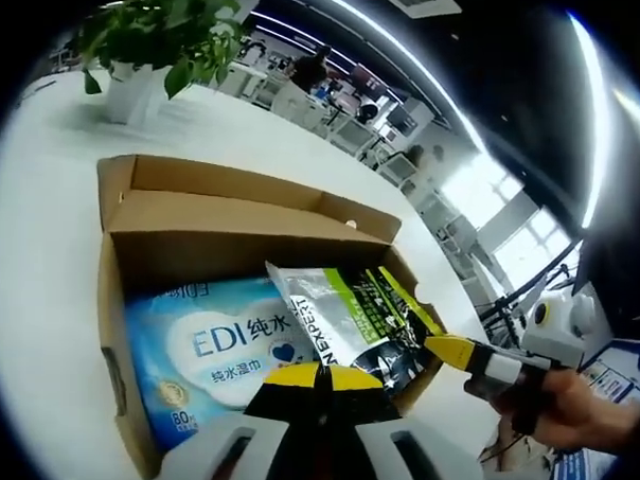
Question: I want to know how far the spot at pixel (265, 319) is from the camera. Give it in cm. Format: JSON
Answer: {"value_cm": 15.2}

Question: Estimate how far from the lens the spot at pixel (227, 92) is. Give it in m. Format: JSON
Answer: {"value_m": 2.219}

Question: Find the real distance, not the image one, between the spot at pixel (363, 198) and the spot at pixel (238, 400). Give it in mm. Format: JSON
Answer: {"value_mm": 618}

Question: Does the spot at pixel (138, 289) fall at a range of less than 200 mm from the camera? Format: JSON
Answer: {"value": true}

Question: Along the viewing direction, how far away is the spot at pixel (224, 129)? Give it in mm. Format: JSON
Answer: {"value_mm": 451}

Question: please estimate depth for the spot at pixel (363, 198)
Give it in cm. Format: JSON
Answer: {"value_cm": 64.9}

